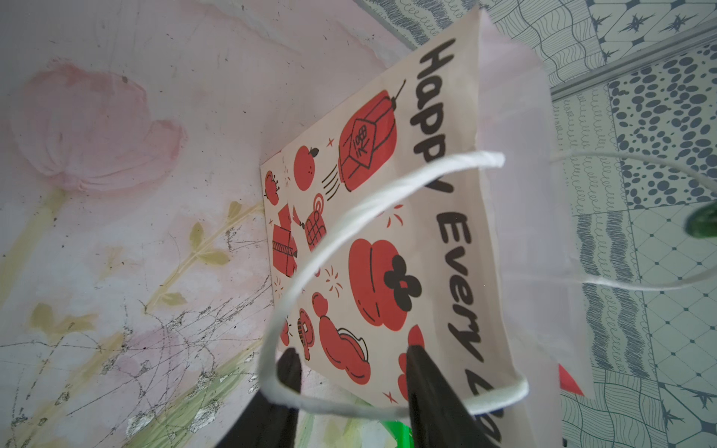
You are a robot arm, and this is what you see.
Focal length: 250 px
* **lens-to-point x=592, y=143 distance:** 0.670 m
* **point x=56, y=278 / point x=165, y=255 distance:** 0.070 m
* **point x=332, y=408 depth:** 0.105 m
* **point x=143, y=340 / point x=192, y=414 distance:** 0.083 m
* **camera-to-point x=56, y=278 distance:** 0.198 m
